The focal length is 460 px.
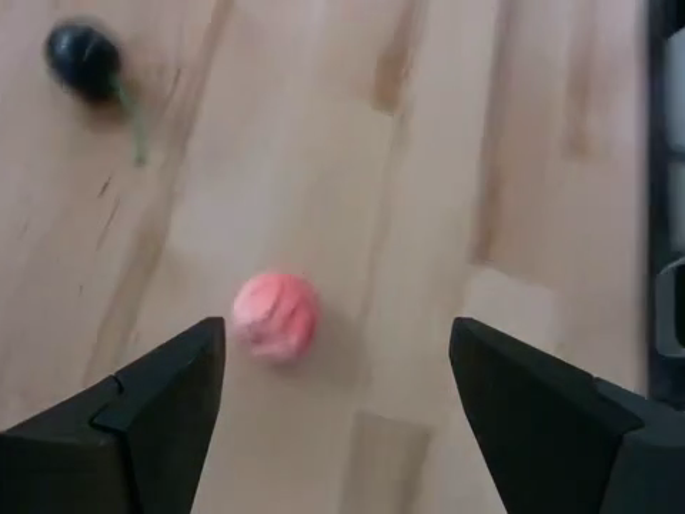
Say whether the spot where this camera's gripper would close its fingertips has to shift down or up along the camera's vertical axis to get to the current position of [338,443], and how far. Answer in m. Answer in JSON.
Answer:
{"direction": "down", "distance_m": 0.048}

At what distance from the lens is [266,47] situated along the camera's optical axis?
0.199m

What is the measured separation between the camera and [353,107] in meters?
0.207

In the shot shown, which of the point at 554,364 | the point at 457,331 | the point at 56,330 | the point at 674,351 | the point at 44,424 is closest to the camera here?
the point at 44,424

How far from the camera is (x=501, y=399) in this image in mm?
87

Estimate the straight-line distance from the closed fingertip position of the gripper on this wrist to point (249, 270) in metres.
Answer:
0.074

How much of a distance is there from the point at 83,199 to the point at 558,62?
0.821 feet

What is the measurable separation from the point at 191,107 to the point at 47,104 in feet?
0.170

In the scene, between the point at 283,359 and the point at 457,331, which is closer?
the point at 457,331

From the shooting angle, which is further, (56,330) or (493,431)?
(56,330)

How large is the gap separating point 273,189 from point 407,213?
2.34 inches

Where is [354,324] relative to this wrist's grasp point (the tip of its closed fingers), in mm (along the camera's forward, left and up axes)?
(72, -3, -6)

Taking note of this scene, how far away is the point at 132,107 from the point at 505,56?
0.621 ft

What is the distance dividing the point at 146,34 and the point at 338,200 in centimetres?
10.3

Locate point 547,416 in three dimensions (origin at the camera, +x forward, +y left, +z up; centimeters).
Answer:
(7.5, -3.2, -2.5)

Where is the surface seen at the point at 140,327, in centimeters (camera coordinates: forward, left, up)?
(15.3, 6.9, -2.4)

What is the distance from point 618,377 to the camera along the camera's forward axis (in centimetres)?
22.2

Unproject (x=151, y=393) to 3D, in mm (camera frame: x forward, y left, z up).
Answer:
(65, 28, -20)

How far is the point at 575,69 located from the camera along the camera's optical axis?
10.45 inches

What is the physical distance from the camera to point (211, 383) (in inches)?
3.57

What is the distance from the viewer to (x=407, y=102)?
0.219 m

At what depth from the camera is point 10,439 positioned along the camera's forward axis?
3.6cm

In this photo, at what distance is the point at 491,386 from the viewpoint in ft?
0.298

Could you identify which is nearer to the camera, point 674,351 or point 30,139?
point 30,139

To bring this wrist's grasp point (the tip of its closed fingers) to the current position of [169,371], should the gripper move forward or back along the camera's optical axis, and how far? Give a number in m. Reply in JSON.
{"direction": "back", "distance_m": 0.037}

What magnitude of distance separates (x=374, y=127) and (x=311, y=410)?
0.404ft

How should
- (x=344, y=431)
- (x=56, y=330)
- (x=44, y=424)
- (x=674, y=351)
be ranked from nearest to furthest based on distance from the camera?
(x=44, y=424) < (x=56, y=330) < (x=344, y=431) < (x=674, y=351)
